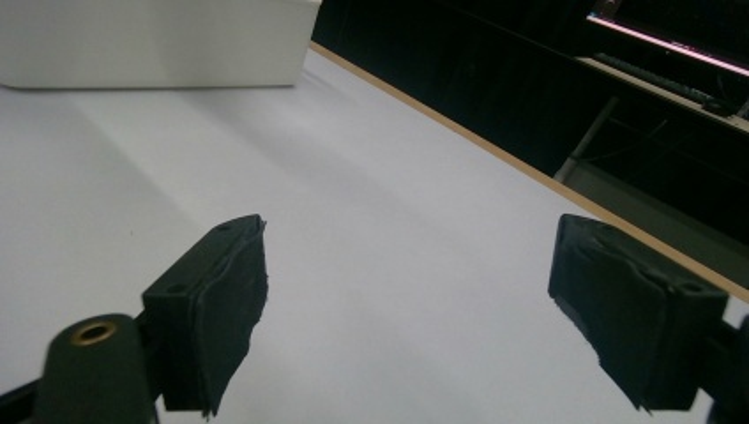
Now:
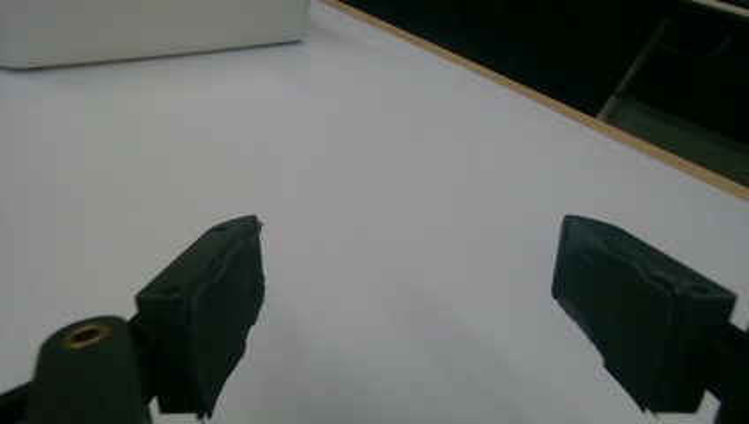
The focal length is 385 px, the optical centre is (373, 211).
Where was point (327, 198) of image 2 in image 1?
[313, 234]
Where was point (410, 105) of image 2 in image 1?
[391, 153]
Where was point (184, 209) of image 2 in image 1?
[178, 234]
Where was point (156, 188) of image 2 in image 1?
[151, 212]
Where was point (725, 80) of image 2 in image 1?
[663, 154]
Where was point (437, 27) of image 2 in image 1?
[413, 81]
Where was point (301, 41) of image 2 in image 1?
[293, 86]
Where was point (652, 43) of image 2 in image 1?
[604, 115]
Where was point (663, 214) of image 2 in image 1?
hidden
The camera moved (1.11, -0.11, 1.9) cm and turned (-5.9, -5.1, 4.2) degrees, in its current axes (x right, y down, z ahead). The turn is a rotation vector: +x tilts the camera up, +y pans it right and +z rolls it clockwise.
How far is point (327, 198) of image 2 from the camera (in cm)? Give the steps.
Same point in image 1: (313, 234)
Lens distortion: small
With the camera's turn undone = (313, 234) rotated by (5.9, 5.1, -4.2) degrees = (348, 197)
Parallax in x = 348 − 327 = 21 px
Pixels from centre = 348 − 373 = -25 px
Depth = (focal length × move right − pixels from centre × move ahead) ÷ parallax = (385 × 1.11 − (-25) × 1.9) ÷ 21 = (427.35 − (-47.5)) ÷ 21 = 474.85 ÷ 21 = 22.6 cm
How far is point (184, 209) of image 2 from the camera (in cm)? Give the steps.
Same point in image 1: (178, 234)
Lens distortion: small
With the camera's turn undone = (178, 234) rotated by (5.9, 5.1, -4.2) degrees = (220, 207)
Parallax in x = 220 − 184 = 36 px
Pixels from centre = 220 − 373 = -153 px
Depth = (focal length × move right − pixels from centre × move ahead) ÷ parallax = (385 × 1.11 − (-153) × 1.9) ÷ 36 = (427.35 − (-290.7)) ÷ 36 = 718.05 ÷ 36 = 19.9 cm
